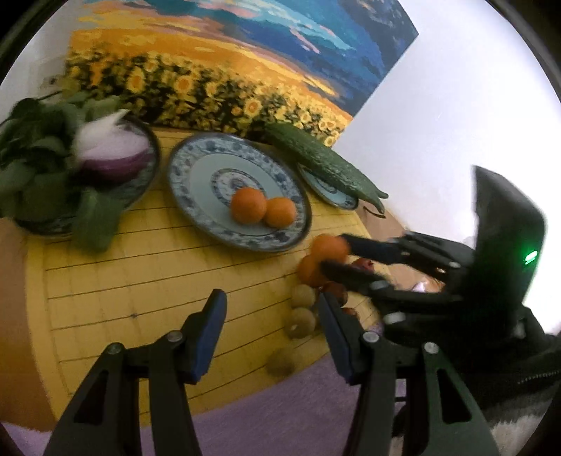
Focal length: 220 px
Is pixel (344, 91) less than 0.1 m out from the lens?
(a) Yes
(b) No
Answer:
b
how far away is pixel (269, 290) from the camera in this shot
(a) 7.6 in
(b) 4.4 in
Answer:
a
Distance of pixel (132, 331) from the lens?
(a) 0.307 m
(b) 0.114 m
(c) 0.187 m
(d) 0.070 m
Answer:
b
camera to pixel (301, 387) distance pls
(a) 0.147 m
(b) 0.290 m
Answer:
a
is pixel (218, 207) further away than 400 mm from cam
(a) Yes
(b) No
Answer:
b
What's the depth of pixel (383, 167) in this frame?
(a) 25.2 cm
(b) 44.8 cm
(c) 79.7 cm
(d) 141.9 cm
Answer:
b
